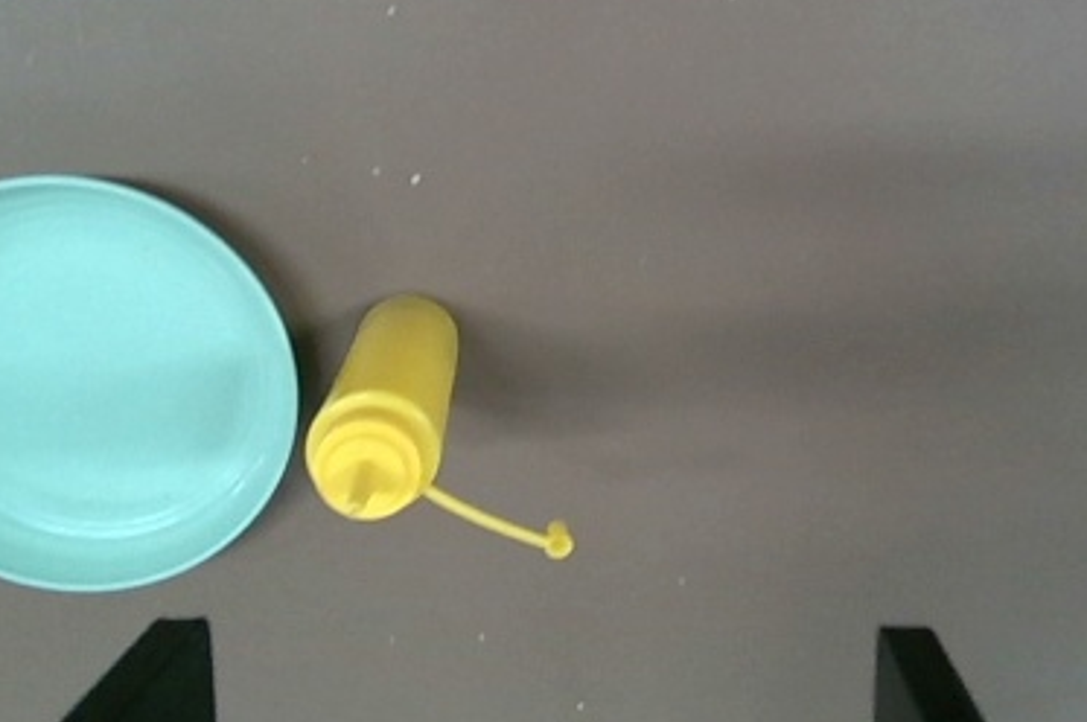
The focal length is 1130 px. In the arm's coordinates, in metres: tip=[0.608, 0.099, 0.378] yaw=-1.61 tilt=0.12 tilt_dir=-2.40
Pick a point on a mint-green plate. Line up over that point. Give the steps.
Mint-green plate: at (71, 388)
Going straight down, the gripper lands at: (531, 209)
Gap right in the picture: about -0.218 m
Gap up in the picture: about -0.079 m
Picture right, in the arm's axes = (cos(yaw), sin(yaw)) = (cos(-1.61), sin(-1.61)) = (-0.039, -0.999)
Picture up, in the arm's axes = (-sin(yaw), cos(yaw)) = (0.999, -0.039)
Move = gap right * picture right + gap up * picture up = -0.218 * (-0.039, -0.999) + (-0.079) * (0.999, -0.039) = (-0.070, 0.221) m
New position = tip + move = (0.608, 0.099) + (-0.070, 0.221) = (0.538, 0.320) m
Distance to move = sqrt((-0.070)^2 + 0.221^2) = 0.232 m
Lined up before moving (within 0.02 m)? 0.232 >= 0.02, so no
